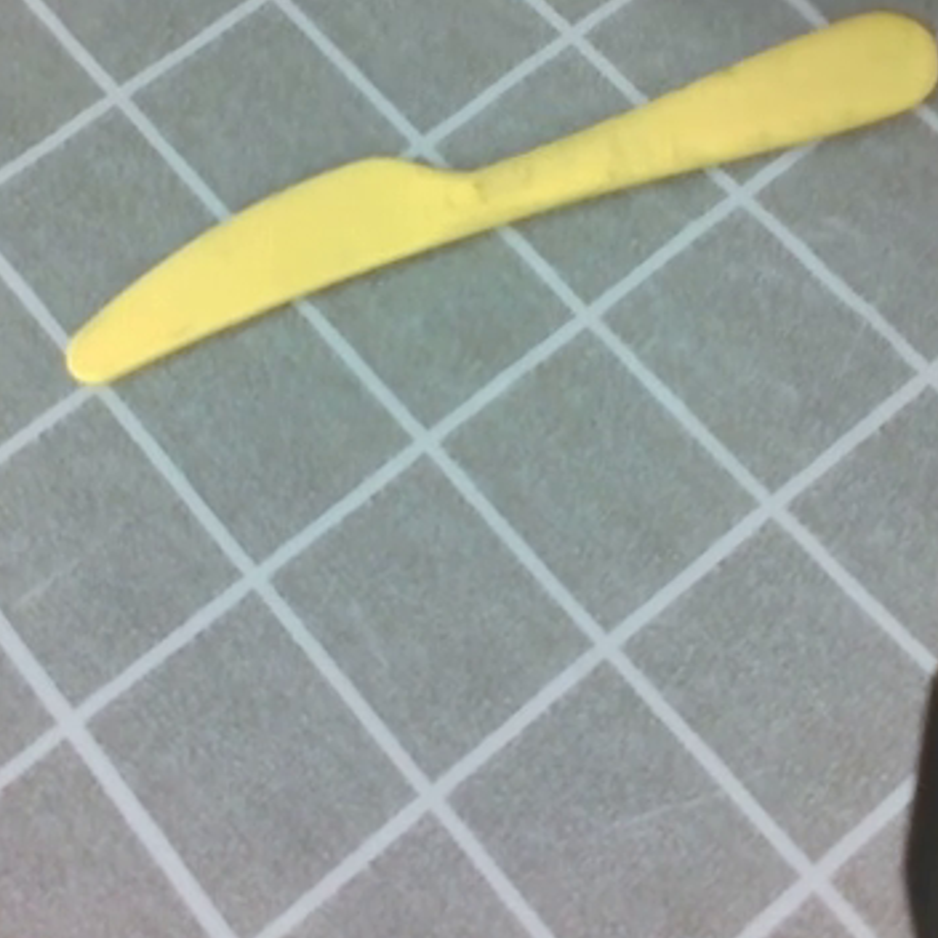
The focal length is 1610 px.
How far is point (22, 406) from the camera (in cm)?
30.4
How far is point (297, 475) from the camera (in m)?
0.296
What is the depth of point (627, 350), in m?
0.303
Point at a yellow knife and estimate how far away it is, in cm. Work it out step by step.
Position in the image: (363, 217)
Edge pixels: (94, 318), (931, 34)
Apparent span = √((931 - 94)² + (318 - 34)²) = 884 px
Real span ≈ 17.3 cm
Distance from the camera = focal length × real span / apparent span = 1610 × 17.3 / 884 = 31.5 cm
